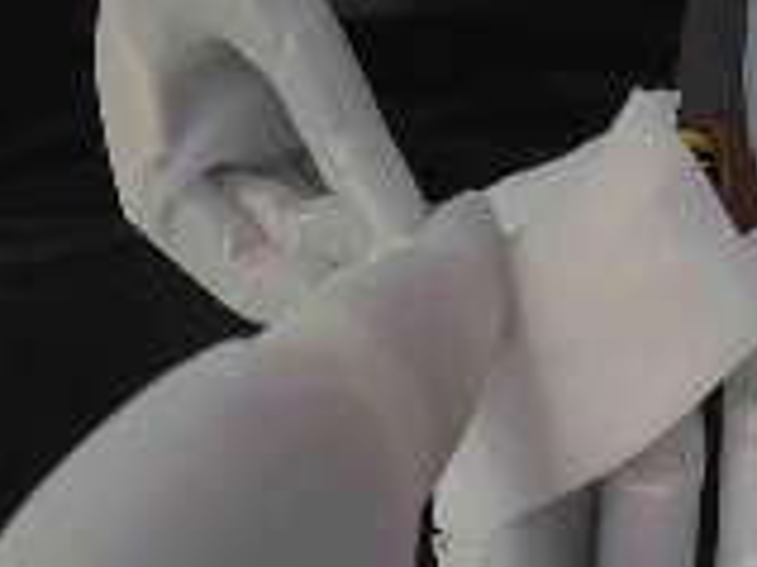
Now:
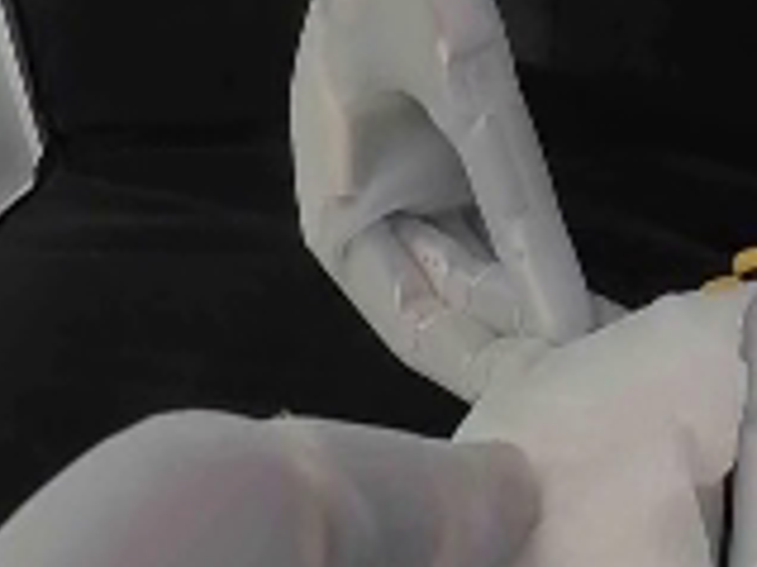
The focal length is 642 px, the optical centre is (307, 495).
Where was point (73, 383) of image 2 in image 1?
out of view
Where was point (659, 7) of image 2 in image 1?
out of view
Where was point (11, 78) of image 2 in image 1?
out of view
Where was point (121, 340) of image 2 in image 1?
[22, 378]
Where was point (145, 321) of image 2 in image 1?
[43, 354]
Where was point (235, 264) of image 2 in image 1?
[124, 276]
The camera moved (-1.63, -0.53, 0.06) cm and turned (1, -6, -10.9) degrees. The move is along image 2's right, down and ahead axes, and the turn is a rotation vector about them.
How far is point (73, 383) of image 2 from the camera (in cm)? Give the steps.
Same point in image 1: out of view, so can't triangulate
Depth: about 99.5 cm
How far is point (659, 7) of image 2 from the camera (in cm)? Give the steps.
Same point in image 1: out of view, so can't triangulate
Depth: about 80.4 cm
